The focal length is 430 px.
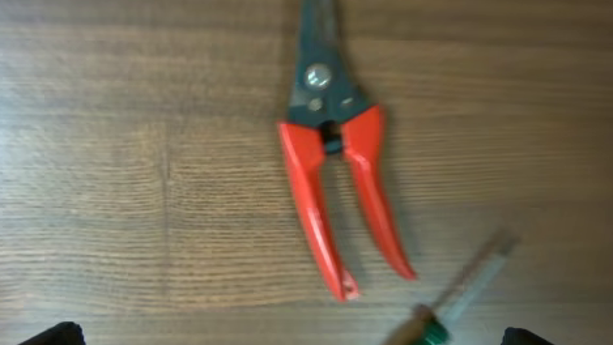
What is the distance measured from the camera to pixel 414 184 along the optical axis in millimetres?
229

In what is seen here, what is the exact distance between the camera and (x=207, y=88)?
21.0 cm

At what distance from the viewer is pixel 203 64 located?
208mm

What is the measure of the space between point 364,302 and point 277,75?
0.429 ft

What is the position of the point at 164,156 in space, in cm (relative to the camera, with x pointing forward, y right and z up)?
(21.1, -7.2, 0.8)

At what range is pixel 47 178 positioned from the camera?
20.5cm

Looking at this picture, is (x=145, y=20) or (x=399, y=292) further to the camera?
(x=399, y=292)

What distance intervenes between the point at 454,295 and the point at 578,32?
156 mm

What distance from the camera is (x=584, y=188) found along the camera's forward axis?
0.792 ft

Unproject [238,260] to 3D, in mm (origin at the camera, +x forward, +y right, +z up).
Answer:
(222, -36, -47)

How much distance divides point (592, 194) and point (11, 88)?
1.017 ft

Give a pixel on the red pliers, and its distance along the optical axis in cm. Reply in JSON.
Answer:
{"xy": [365, 149], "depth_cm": 20.5}

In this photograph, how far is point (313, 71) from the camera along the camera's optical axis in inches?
8.08

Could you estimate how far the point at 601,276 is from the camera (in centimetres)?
25.0

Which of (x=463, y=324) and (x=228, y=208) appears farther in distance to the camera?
(x=463, y=324)

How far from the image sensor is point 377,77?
0.219 metres

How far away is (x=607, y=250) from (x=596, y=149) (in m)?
0.060

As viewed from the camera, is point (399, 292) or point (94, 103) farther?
point (399, 292)
